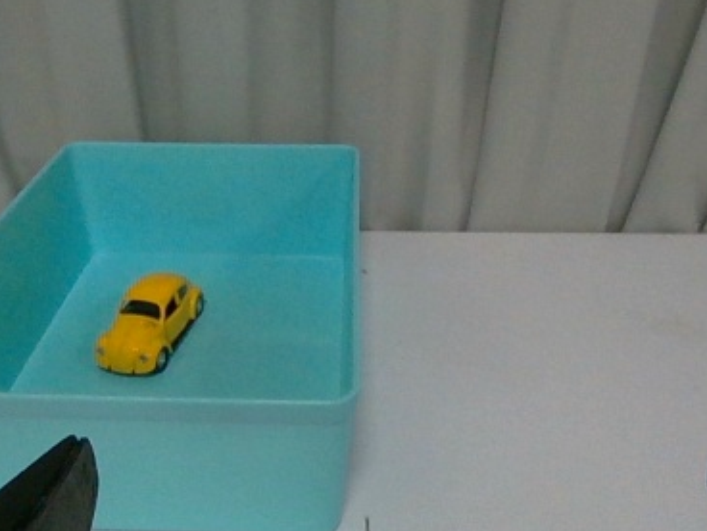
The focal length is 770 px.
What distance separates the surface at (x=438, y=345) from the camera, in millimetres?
574 mm
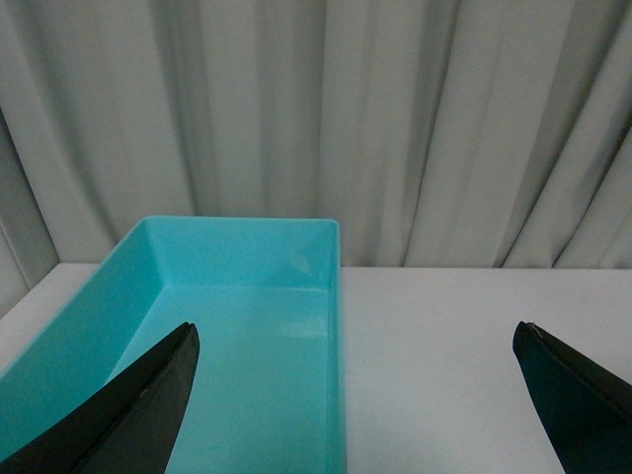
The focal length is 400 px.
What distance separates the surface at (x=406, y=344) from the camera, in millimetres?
451 mm
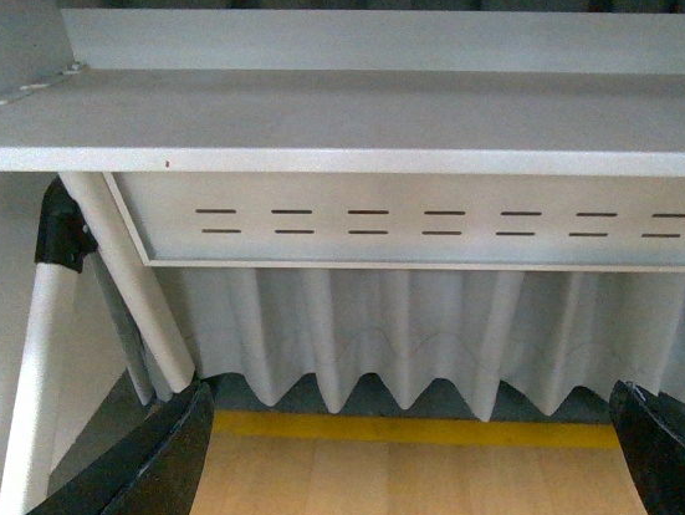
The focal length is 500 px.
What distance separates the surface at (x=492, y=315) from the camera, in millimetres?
670 mm
